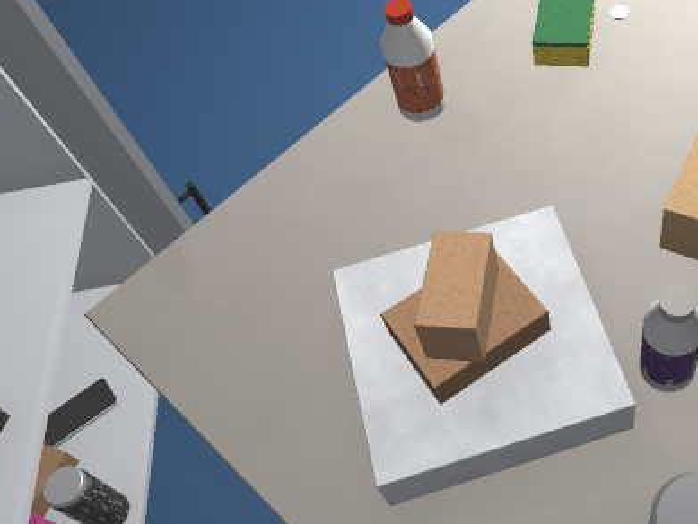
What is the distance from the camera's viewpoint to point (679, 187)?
2.441 feet

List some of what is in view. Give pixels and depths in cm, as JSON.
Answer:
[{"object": "bottle", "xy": [671, 340], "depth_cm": 63.5}]

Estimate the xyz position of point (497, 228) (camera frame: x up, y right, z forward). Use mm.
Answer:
(33, 147, 788)

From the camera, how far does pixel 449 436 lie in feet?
2.248

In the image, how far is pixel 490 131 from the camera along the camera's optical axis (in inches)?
36.61

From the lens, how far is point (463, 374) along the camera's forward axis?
685 millimetres

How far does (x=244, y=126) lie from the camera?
1.931 metres

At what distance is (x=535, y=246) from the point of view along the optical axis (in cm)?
76.5

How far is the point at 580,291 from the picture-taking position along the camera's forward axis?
2.383ft

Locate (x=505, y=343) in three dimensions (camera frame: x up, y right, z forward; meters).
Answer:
(-0.070, 0.133, 0.685)

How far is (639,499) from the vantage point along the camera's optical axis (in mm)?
664
